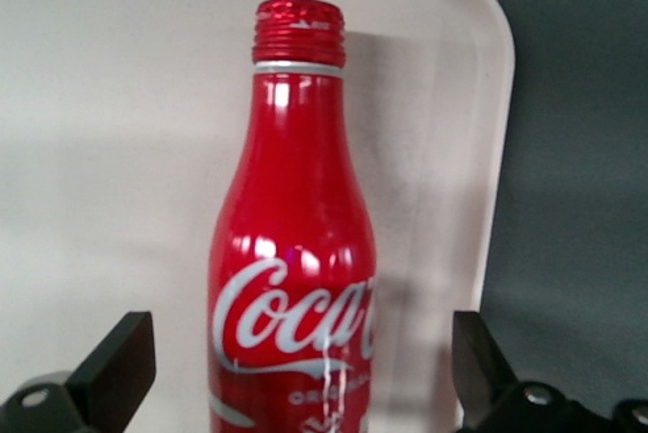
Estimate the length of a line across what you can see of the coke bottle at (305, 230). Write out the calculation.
Physical size ≈ 4.3 cm
Edges: (216, 228), (372, 233)
Size in pixels = √((372 − 216)² + (233 − 228)²) = 156 px
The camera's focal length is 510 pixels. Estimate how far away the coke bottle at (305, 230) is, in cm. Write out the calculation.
Distance = focal length × physical size / size in pixels = 510 × 4.3 / 156 = 14.1 cm
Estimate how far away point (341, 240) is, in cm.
13.3
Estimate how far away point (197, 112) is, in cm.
18.5
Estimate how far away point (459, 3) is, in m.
0.18
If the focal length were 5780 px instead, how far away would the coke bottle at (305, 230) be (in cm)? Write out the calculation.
Distance = focal length × physical size / size in pixels = 5780 × 4.3 / 156 = 159.3 cm
